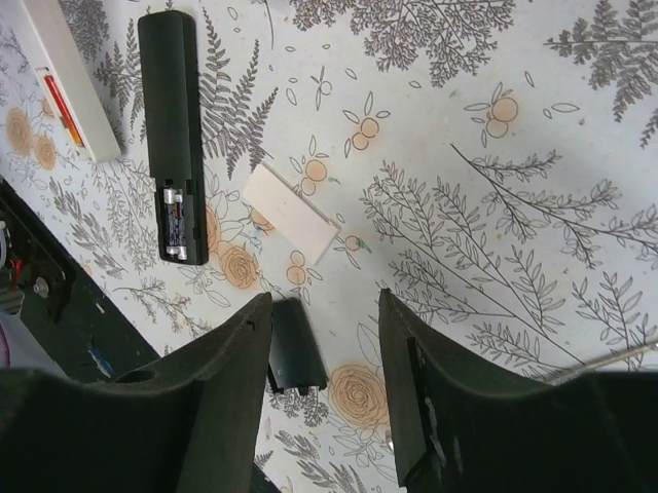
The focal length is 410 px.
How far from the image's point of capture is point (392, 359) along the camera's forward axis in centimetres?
11.7

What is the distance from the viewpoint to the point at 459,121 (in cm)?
17.6

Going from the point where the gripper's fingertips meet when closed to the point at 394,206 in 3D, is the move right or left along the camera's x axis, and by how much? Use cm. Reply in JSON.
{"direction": "right", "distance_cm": 3.3}

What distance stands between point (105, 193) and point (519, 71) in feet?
0.935

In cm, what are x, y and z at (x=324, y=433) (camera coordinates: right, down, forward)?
(-0.3, 11.2, 24.7)

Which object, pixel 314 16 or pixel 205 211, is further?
pixel 205 211

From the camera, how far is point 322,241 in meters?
0.219

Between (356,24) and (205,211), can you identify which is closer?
(356,24)

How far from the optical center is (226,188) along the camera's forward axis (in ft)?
0.805

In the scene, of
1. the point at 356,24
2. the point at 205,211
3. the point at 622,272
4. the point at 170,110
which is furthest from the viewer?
the point at 205,211

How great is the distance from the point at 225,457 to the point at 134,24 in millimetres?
276

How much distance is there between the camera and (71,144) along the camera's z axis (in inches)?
12.26

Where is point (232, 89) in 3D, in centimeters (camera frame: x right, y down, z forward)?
(-5.5, -9.2, 22.9)

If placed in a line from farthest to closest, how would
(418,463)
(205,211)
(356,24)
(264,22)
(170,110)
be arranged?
(205,211) > (170,110) > (264,22) > (356,24) > (418,463)

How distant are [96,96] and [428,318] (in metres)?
0.245

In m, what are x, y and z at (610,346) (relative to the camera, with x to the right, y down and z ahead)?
(0.116, 0.040, 0.165)

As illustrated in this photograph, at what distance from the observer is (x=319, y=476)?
0.256m

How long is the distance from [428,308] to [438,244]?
0.107ft

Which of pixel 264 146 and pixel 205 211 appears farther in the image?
pixel 205 211

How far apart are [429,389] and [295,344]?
16.9 centimetres

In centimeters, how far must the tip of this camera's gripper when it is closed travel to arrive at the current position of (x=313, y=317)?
8.7

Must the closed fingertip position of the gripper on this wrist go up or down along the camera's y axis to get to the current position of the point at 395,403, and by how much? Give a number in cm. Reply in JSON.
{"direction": "down", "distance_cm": 2.3}

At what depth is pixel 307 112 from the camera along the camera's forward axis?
21.0 cm

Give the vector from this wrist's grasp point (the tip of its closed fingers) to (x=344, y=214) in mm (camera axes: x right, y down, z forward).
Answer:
(9, -38, 62)

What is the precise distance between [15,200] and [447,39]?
0.397 meters

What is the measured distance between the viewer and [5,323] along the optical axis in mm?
432

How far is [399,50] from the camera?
18.2cm
